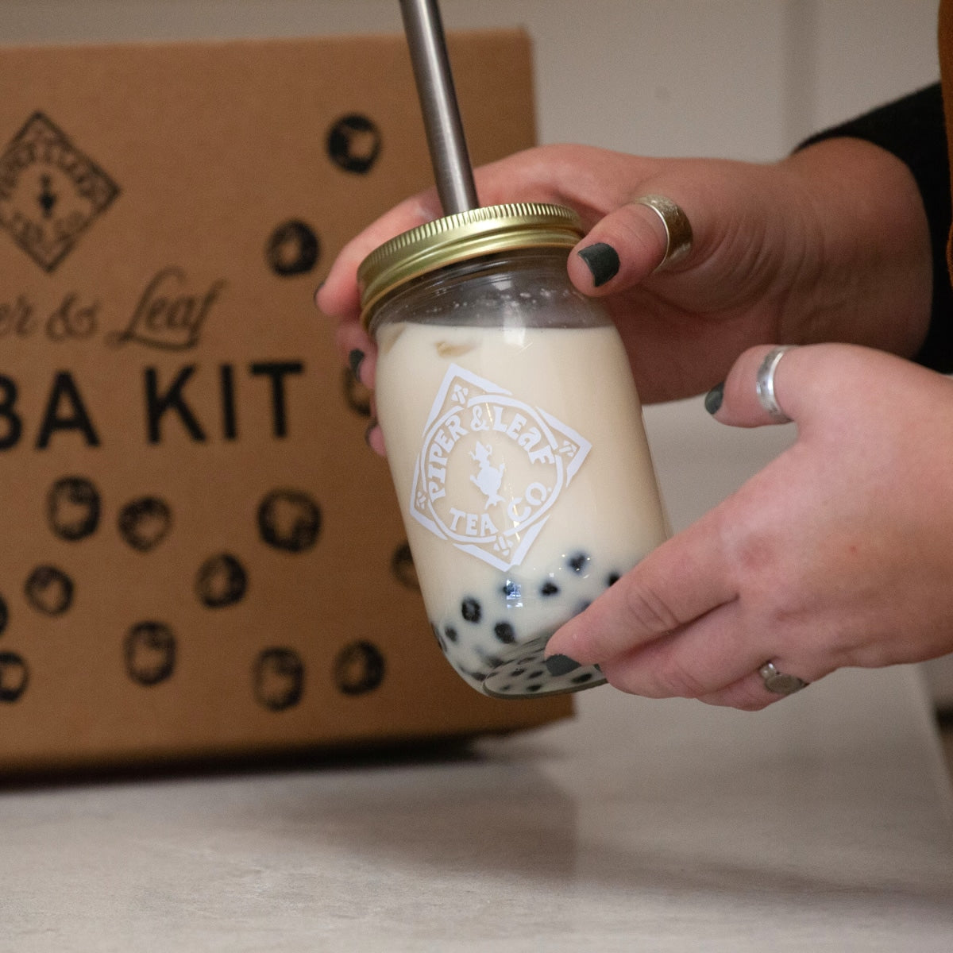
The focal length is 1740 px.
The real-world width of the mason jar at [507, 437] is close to 2.9 inches.
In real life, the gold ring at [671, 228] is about 0.9 inches long.
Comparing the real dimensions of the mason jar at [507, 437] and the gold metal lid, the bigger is the mason jar.
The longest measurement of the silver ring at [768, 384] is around 0.8 inches.
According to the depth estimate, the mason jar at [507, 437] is 19.6 inches from the camera.
